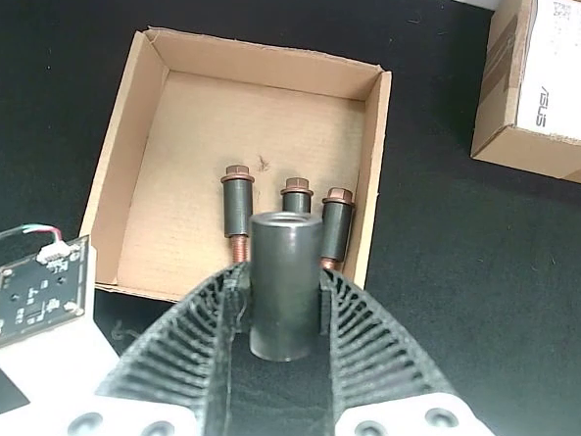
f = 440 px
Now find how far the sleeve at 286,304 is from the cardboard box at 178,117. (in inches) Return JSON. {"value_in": 7.8}
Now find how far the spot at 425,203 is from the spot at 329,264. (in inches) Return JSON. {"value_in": 3.1}
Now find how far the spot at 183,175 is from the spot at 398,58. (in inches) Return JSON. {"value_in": 6.4}
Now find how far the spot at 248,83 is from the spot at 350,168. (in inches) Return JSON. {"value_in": 3.4}
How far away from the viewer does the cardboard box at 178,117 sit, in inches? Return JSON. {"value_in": 11.2}
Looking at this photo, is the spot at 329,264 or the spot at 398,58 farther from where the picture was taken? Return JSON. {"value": "spot at 398,58"}
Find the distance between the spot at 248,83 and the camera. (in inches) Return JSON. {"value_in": 11.3}
